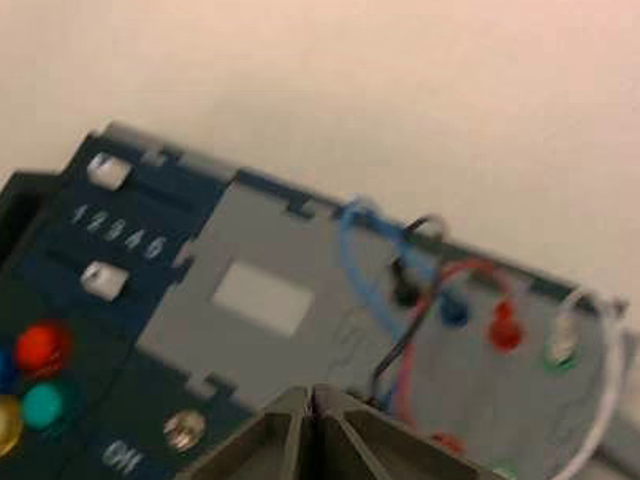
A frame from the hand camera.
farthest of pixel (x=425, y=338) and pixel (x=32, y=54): pixel (x=32, y=54)
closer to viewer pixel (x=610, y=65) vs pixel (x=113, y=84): pixel (x=610, y=65)
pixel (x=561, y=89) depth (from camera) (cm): 44
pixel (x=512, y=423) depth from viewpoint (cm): 27
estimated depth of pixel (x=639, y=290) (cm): 36
